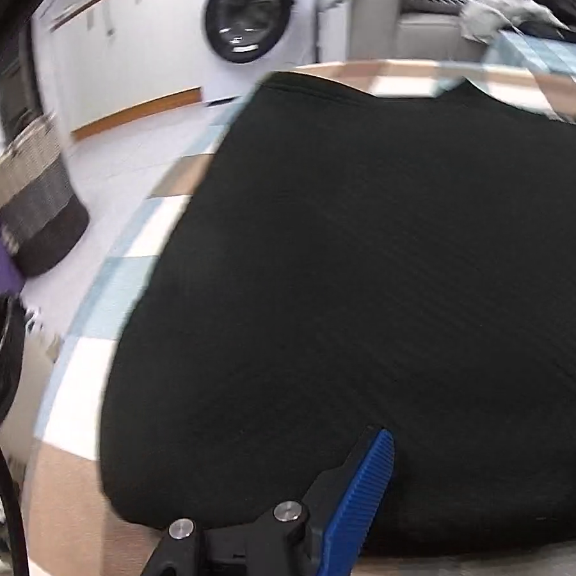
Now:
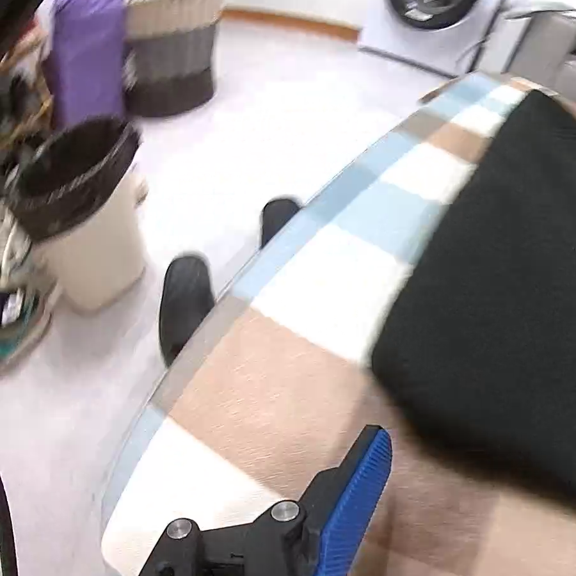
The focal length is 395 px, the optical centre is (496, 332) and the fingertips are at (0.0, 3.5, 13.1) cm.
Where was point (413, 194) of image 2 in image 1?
[144, 257]
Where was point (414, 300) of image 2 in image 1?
[121, 385]
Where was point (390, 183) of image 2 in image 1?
[131, 257]
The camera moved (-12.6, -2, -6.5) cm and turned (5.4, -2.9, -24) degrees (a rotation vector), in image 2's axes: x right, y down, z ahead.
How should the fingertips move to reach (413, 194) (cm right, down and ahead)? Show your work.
Match in image 1: (144, 257)
Lens distortion: too large to triangulate
Estimated depth ≈ 26.3 cm
Right of the camera ≈ -5.9 cm
Down from the camera ≈ -9.7 cm
Offset = (right, down, depth) − fingertips = (-5.9, -9.7, 26.3) − (0.0, 3.5, 13.1) = (-5.9, -13.2, 13.2) cm
Is that point where the fingertips would close? no
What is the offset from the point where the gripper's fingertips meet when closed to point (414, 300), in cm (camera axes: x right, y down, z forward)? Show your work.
Match in image 1: (121, 385)
Lens distortion: too large to triangulate
Estimated depth ≈ 18.3 cm
Right of the camera = (x − centre x) × depth ÷ focal length = (414 − 496) × 18.3 ÷ 395 = -3.8 cm
Down from the camera = (y − centre y) × depth ÷ focal length = (300 − 332) × 18.3 ÷ 395 = -1.5 cm
Offset = (right, down, depth) − fingertips = (-3.8, -1.5, 18.3) − (0.0, 3.5, 13.1) = (-3.8, -5.0, 5.2) cm
Is that point where the fingertips would close? no
